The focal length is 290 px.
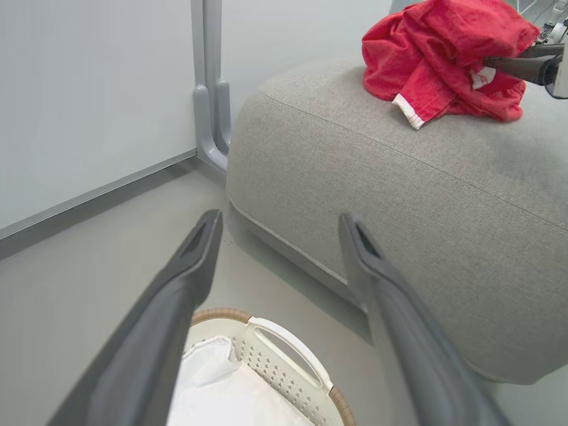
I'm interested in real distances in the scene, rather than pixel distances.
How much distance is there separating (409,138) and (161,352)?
35.9 cm

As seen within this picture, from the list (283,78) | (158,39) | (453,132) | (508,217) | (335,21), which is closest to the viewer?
(508,217)

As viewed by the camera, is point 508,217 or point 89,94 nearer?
point 508,217

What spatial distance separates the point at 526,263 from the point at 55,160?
0.69 metres

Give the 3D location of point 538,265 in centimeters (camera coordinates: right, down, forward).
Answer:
(25.7, 5.3, 29.4)

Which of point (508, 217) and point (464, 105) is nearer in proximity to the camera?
point (508, 217)

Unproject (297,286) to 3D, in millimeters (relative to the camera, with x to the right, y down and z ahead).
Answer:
(25, 140, 560)

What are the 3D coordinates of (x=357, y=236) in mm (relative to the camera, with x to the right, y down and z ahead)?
(24, 8, 95)

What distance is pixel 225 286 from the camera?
0.53 m

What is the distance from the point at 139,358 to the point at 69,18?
54.6 centimetres

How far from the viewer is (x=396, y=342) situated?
2.60 inches

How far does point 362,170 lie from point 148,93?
45.5cm

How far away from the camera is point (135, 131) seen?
57.0 cm

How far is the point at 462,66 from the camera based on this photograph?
1.101 ft

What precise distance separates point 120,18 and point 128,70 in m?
0.08

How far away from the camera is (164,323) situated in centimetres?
6.3

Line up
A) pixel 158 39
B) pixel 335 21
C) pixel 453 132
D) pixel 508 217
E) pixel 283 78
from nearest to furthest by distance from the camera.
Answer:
pixel 508 217, pixel 453 132, pixel 283 78, pixel 158 39, pixel 335 21

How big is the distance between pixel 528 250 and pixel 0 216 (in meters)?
0.74

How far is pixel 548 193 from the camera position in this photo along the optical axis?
0.30 m

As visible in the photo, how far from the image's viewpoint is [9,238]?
524 mm

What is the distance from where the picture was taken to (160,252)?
565 mm

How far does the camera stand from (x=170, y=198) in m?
0.68

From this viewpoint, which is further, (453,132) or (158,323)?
(453,132)
